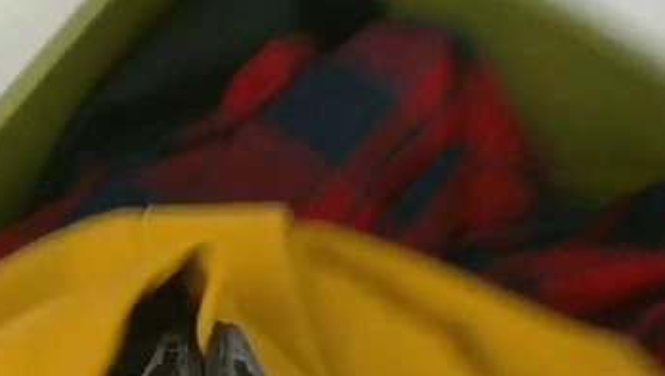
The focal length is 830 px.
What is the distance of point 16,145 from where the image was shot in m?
0.298

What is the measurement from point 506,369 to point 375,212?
0.102 metres

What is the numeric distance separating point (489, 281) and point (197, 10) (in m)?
0.157

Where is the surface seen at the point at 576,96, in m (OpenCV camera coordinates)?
(0.099, -0.037, 0.364)

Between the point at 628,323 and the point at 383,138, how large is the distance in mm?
102

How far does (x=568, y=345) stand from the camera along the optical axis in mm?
216

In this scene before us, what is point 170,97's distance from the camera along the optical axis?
1.086ft

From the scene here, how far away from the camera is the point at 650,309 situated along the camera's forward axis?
275mm

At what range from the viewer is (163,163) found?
29.1cm

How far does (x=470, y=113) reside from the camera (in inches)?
13.62

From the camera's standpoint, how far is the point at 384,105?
1.023 ft

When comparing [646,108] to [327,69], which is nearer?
[327,69]

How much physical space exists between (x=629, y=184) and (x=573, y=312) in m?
0.111

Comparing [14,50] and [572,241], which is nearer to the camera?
[572,241]

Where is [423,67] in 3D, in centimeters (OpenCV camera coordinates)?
(3.3, -4.5, 32.4)

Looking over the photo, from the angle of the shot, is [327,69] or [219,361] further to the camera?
[327,69]

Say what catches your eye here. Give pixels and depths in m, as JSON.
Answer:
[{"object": "red plaid garment", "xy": [402, 128], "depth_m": 0.313}]

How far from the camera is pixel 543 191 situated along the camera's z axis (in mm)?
375
